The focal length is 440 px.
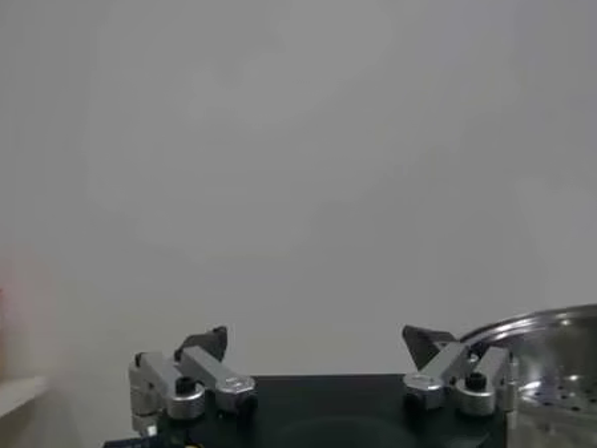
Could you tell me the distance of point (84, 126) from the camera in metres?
0.667

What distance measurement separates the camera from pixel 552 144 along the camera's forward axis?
62.1 centimetres

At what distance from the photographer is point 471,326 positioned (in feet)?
2.059

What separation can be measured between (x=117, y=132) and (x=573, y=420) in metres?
0.652

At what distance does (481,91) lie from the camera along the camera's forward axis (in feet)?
2.060

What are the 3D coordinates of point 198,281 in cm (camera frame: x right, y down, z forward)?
(-15.0, 8.6, 65.3)

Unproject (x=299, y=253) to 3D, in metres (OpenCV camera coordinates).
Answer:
(0.002, 0.043, 0.643)

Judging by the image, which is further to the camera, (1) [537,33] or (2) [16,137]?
(2) [16,137]

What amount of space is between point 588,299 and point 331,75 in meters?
0.488

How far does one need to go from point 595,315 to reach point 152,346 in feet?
1.889

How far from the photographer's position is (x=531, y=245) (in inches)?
24.51

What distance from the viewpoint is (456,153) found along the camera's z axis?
630 mm

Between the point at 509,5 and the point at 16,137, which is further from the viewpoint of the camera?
the point at 16,137

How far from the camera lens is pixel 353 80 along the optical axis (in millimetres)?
640

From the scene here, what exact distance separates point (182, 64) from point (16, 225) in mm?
360

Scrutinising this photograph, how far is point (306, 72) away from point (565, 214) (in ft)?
1.390

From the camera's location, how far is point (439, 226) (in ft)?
2.070

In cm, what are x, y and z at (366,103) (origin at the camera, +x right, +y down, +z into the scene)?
(9.8, -17.6, 63.9)

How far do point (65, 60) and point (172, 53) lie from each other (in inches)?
6.65

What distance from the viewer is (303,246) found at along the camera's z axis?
2.110 ft
